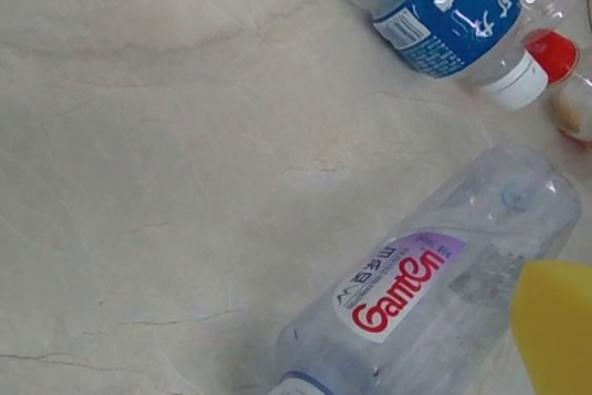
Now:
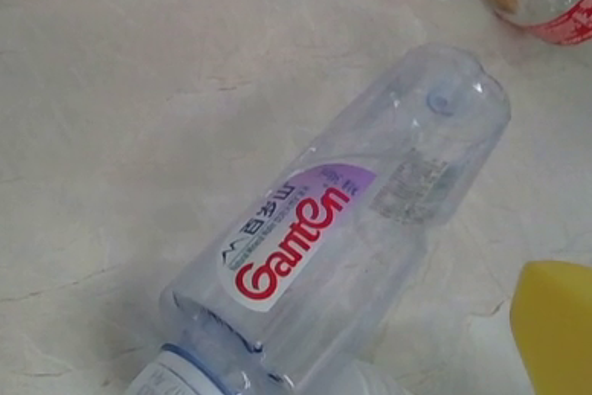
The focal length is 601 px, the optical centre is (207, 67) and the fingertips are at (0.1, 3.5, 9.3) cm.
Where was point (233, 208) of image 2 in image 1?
[334, 273]
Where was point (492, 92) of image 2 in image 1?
[563, 188]
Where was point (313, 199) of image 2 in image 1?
[413, 258]
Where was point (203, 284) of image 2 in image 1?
[323, 320]
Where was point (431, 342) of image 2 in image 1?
out of view
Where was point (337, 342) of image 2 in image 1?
[440, 386]
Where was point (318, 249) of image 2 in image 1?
[420, 298]
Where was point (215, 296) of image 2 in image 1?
[335, 328]
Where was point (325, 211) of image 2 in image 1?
[424, 268]
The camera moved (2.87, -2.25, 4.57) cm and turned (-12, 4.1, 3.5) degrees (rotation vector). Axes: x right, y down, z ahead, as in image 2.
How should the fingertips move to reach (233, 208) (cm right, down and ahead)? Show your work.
Match in image 1: (334, 273)
Lens distortion: small
Without the rotation = (334, 273) rotated by (12, -4.1, -3.5) degrees = (293, 132)
Disparity in y = 132 - 208 = -76 px
Pixels from centre = 132 - 67 = 65 px
Depth = (focal length × move down - pixels from centre × move ahead) / disparity = (601 × (-2.25) - 65 × 4.57) / (-76) = (-1352.25 - 297.05) / (-76) = -1649.3 / (-76) = 21.7 cm
Right of the camera = (x - centre x) × depth / focal length = (233 - 207) × 21.7 / 601 = 0.9 cm
Down from the camera = (y - centre y) × depth / focal length = (208 - 67) × 21.7 / 601 = 5.1 cm
From the fingertips = (right, down, depth) - fingertips = (0.9, 5.1, 21.7) - (0.1, 3.5, 9.3) = (0.8, 1.6, 12.4) cm
Between the fingers? no
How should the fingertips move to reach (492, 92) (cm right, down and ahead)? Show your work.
Match in image 1: (563, 188)
Lens distortion: small
Without the rotation = (563, 188) rotated by (12, -4.1, -3.5) degrees = (505, 39)
Disparity in y = 39 - 92 = -53 px
Pixels from centre = 39 - 67 = -28 px
Depth = (focal length × move down - pixels from centre × move ahead) / disparity = (601 × (-2.25) - (-28) × 4.57) / (-53) = (-1352.25 - (-127.96)) / (-53) = -1224.29 / (-53) = 23.1 cm
Right of the camera = (x - centre x) × depth / focal length = (492 - 207) × 23.1 / 601 = 11.0 cm
Down from the camera = (y - centre y) × depth / focal length = (92 - 67) × 23.1 / 601 = 1.0 cm
From the fingertips = (right, down, depth) - fingertips = (11.0, 1.0, 23.1) - (0.1, 3.5, 9.3) = (10.9, -2.5, 13.8) cm
Between the fingers? no
